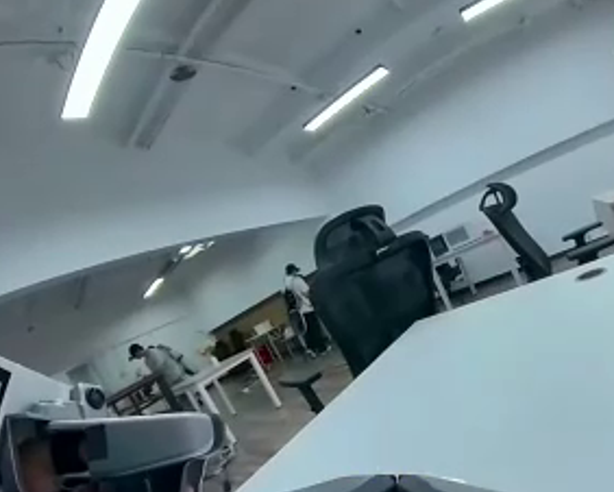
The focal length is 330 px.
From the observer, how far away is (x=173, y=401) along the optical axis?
3.097 meters

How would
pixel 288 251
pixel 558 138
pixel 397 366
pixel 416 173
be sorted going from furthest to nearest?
pixel 288 251 > pixel 416 173 > pixel 558 138 > pixel 397 366

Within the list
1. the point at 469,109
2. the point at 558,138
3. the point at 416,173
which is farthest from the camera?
the point at 416,173

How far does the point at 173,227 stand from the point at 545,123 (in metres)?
4.683

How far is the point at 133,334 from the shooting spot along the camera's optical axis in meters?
5.239

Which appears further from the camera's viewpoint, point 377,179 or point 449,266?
point 377,179

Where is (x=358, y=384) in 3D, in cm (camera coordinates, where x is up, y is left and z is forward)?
(-27.5, -9.5, 61.7)

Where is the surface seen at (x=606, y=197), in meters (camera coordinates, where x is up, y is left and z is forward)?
(0.428, -1.918, 1.643)

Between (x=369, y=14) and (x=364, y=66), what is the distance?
26.14 inches

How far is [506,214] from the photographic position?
1.497 meters

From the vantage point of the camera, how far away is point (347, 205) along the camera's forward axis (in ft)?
18.557

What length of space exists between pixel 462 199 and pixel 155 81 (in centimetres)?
402.9

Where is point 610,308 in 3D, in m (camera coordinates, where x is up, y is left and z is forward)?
(-0.072, -0.430, 0.341)

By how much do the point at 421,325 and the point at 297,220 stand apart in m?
4.530

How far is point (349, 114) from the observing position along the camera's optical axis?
489.9cm

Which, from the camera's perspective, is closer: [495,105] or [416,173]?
[495,105]

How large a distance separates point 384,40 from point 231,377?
19.358 ft

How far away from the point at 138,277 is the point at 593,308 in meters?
6.206

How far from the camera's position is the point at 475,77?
3.989 m

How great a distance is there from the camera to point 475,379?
38.1 centimetres

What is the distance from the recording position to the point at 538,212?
12.237 feet

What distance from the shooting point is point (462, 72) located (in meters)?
4.089
